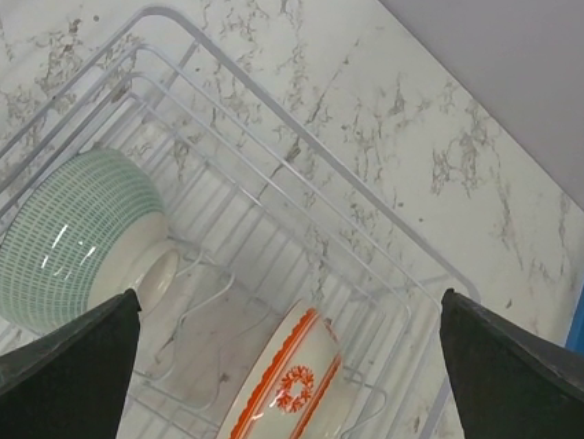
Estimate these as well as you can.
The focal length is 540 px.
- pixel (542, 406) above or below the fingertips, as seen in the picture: below
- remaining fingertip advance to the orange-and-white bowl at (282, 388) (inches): 1.8
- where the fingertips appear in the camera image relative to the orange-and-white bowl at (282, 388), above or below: above
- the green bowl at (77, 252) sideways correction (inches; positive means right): -4.1
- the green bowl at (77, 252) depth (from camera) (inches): 10.3
